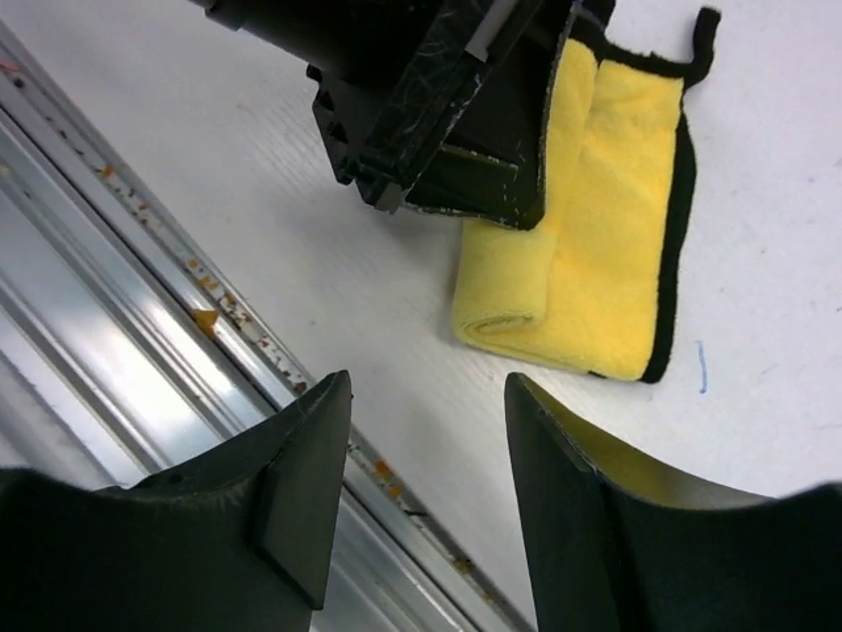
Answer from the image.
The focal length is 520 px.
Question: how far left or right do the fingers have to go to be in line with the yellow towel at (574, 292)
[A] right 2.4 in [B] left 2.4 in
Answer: A

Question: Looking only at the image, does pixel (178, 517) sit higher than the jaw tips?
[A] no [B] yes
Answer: A

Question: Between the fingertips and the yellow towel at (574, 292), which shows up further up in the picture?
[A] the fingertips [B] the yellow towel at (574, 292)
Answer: B

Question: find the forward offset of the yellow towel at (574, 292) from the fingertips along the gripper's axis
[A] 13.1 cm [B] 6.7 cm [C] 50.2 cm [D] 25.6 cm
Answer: B

